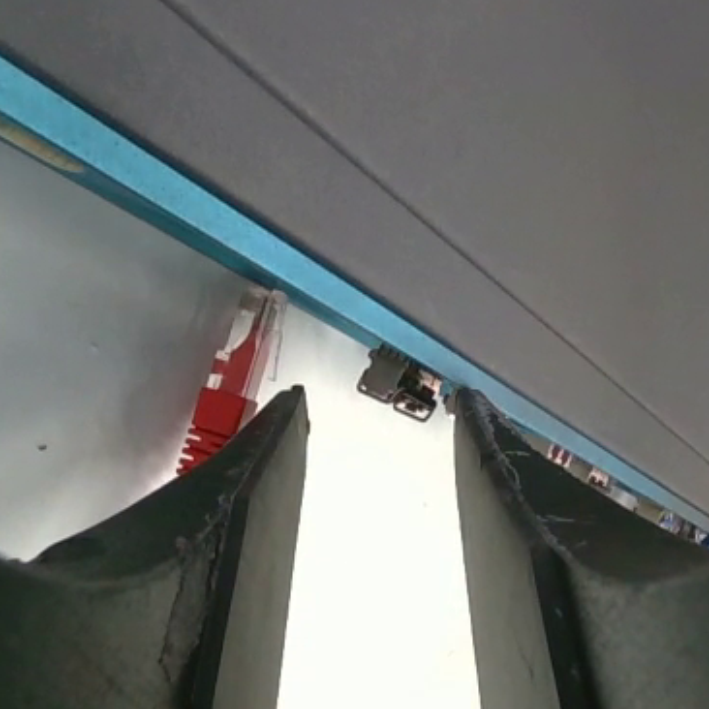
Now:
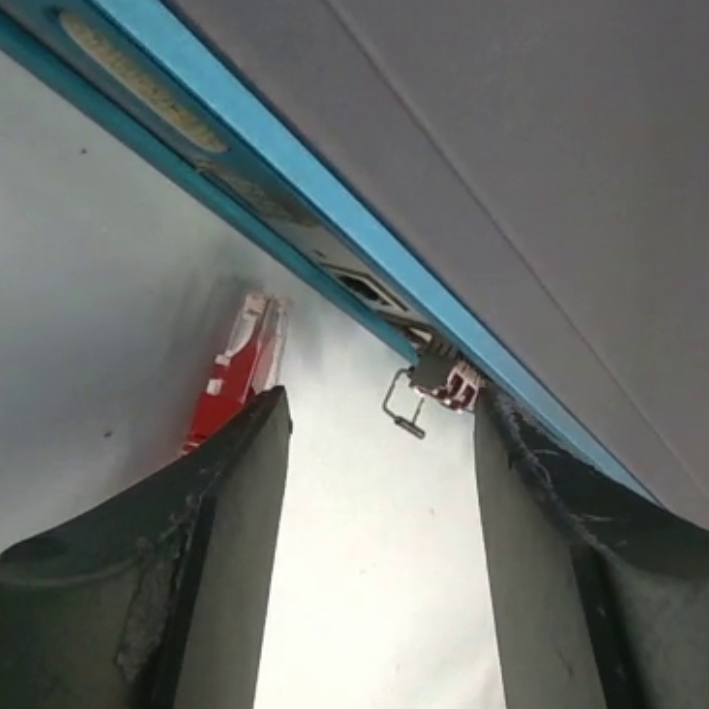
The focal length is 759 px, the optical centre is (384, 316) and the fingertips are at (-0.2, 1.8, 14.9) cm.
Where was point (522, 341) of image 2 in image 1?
[476, 344]
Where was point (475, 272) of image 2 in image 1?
[407, 276]
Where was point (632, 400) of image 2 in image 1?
[629, 392]
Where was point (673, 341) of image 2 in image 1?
[678, 327]
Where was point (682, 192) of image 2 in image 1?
[676, 171]
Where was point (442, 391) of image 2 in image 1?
[392, 396]
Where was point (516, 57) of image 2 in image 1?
[437, 43]
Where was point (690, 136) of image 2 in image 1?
[682, 110]
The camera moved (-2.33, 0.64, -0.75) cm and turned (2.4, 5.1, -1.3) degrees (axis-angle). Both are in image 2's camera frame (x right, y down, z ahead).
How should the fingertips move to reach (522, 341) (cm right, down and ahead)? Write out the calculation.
In image 1: (476, 344)
Lens distortion: small
Without the rotation = (476, 344) rotated by (-2.4, -5.1, 1.3) degrees = (407, 377)
Disparity in x = 407 - 522 = -115 px
Pixels from centre = 407 - 384 = 23 px
Depth = (focal length · move right - pixels from centre · move ahead) / disparity = (759 · (-2.33) - 23 · (-0.75)) / (-115) = (-1768.47 - (-17.25)) / (-115) = -1751.22 / (-115) = 15.2 cm
Right of the camera = (x - centre x) · depth / focal length = (522 - 384) · 15.2 / 759 = 2.8 cm
Down from the camera = (y - centre y) · depth / focal length = (341 - 316) · 15.2 / 759 = 0.5 cm
Offset = (right, down, depth) - fingertips = (2.8, 0.5, 15.2) - (-0.2, 1.8, 14.9) = (3.0, -1.3, 0.3) cm
Between the fingers? maybe
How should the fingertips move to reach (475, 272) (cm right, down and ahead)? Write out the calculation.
In image 1: (407, 276)
Lens distortion: small
Without the rotation = (407, 276) rotated by (-2.4, -5.1, 1.3) degrees = (340, 308)
Disparity in x = 340 - 475 = -135 px
Pixels from centre = 340 - 384 = -44 px
Depth = (focal length · move right - pixels from centre · move ahead) / disparity = (759 · (-2.33) - (-44) · (-0.75)) / (-135) = (-1768.47 - 33) / (-135) = -1801.47 / (-135) = 13.3 cm
Right of the camera = (x - centre x) · depth / focal length = (475 - 384) · 13.3 / 759 = 1.6 cm
Down from the camera = (y - centre y) · depth / focal length = (272 - 316) · 13.3 / 759 = -0.8 cm
Offset = (right, down, depth) - fingertips = (1.6, -0.8, 13.3) - (-0.2, 1.8, 14.9) = (1.8, -2.6, -1.6) cm
Between the fingers? no
